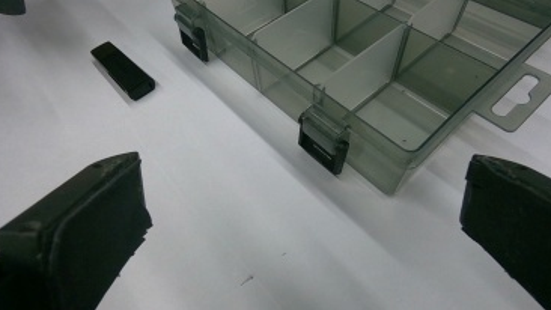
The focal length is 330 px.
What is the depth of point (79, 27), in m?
0.257
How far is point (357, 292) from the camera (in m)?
0.134
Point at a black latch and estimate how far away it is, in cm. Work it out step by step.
Position in the image: (322, 140)
Opposite edges: (300, 124), (346, 153)
Size in pixels = √((346 - 300)² + (153 - 124)²) = 54 px
Actual size ≈ 2.5 cm
Depth = focal length · actual size / size in pixels = 330 · 2.5 / 54 = 15.3 cm
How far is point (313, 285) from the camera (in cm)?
13.7
